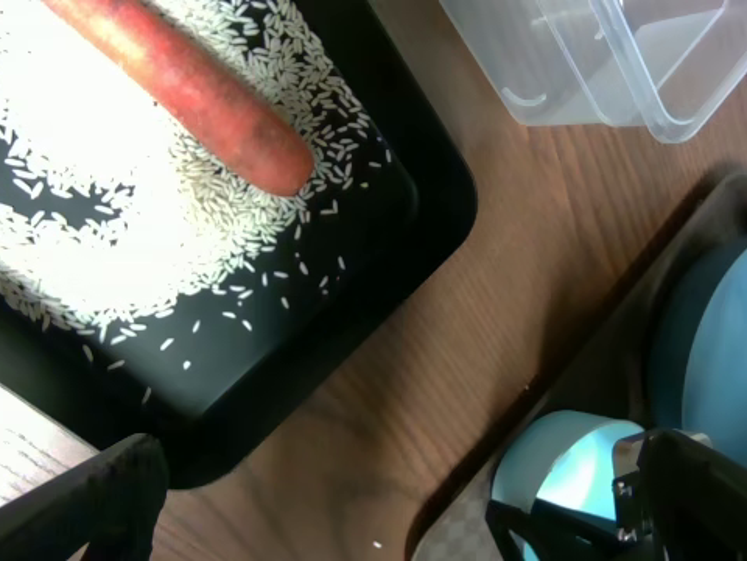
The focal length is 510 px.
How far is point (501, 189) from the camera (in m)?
0.29
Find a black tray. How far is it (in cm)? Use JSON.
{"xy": [212, 413], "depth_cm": 23.2}
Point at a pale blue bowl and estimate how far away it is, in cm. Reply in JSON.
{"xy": [738, 351], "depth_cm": 43.5}
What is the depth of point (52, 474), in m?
0.21
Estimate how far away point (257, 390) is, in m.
0.23
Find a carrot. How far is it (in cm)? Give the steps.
Position in the image: (231, 119)
Edges: (163, 105), (207, 55)
Size in the image = √((207 − 163)² + (105 − 55)²) = 67 px
Actual size ≈ 2.5 cm
Distance = focal length × actual size / size in the image = 510 × 2.5 / 67 = 19.0 cm
